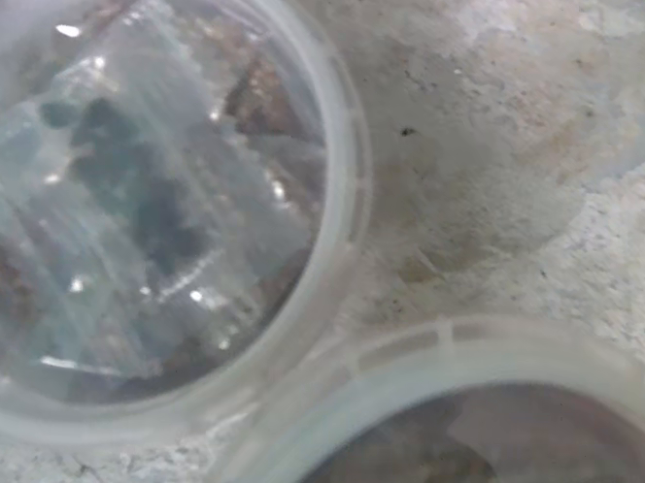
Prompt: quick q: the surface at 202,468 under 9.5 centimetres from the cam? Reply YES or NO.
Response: NO

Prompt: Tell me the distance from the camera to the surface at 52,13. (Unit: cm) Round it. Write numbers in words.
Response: ten centimetres

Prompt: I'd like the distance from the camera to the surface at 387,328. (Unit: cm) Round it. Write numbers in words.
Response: fifteen centimetres

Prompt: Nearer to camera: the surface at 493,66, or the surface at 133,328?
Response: the surface at 133,328

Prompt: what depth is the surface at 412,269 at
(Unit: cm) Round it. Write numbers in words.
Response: fifteen centimetres

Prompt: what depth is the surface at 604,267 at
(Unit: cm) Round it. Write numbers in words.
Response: fifteen centimetres

